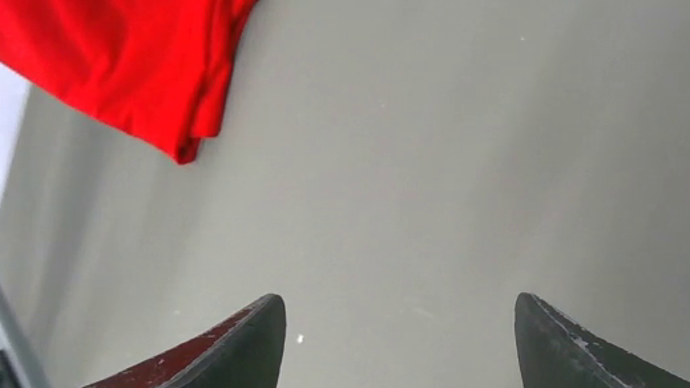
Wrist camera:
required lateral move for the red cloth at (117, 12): Left.
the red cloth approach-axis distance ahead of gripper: 13.2 inches.
